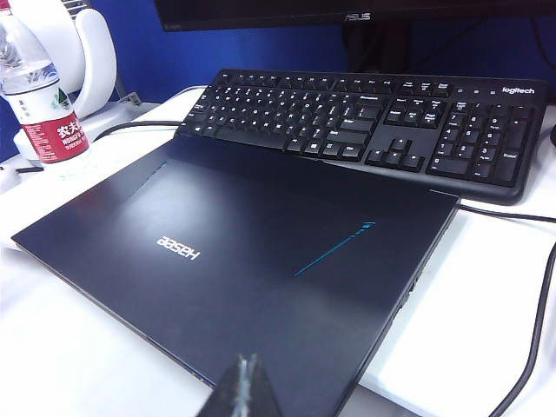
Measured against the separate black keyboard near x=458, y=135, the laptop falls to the left in the image.
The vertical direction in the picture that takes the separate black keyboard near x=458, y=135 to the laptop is down.
